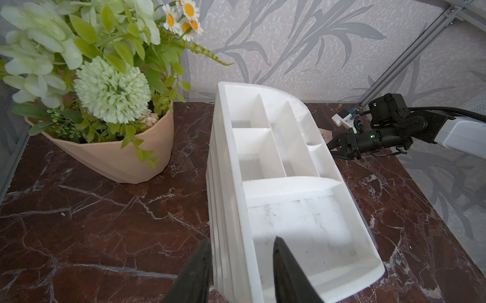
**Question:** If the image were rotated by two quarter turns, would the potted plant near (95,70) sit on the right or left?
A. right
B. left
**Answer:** A

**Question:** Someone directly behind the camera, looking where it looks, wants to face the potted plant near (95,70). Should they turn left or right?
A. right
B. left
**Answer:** B

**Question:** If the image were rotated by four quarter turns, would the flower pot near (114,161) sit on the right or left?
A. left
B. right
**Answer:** A

